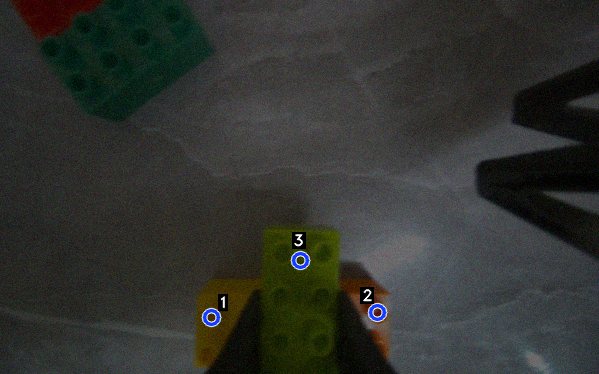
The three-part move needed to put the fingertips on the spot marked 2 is 0.041m right, 0.016m down and 0.006m forward.
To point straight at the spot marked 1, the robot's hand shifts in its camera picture down.
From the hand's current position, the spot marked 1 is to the left.
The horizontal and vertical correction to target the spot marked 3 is 0.001m right and 0.025m up.
